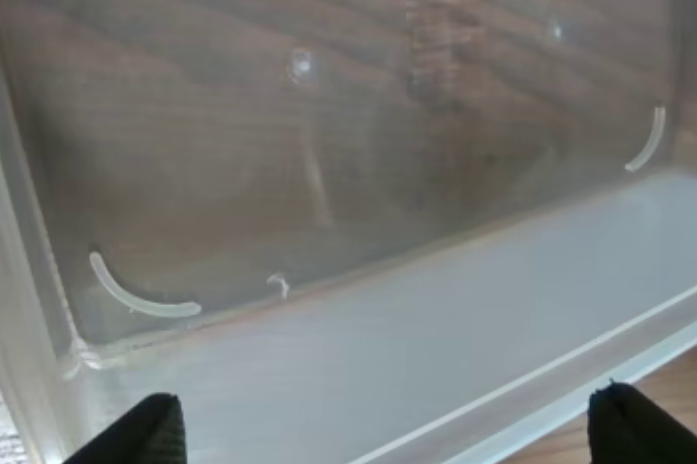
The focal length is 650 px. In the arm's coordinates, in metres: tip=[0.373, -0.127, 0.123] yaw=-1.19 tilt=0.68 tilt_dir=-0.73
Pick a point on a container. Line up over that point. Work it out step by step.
Container: at (351, 84)
Where the gripper would land: (157, 233)
Gap right in the image ~ 0.070 m
Gap up in the image ~ 0.046 m
Image right, in the arm's axes = (cos(yaw), sin(yaw)) = (cos(-1.19), sin(-1.19)) = (0.372, -0.928)
Image up, in the arm's axes = (-sin(yaw), cos(yaw)) = (0.928, 0.372)
Move = gap right * image right + gap up * image up = 0.070 * (0.372, -0.928) + 0.046 * (0.928, 0.372) = (0.069, -0.048) m
Goal = tip + move = (0.373, -0.127) + (0.069, -0.048) = (0.442, -0.175) m
Distance to move = sqrt(0.069**2 + (-0.048)**2) = 0.084 m
Lined up before moving (within 0.02 m)? 0.084 >= 0.02, so no
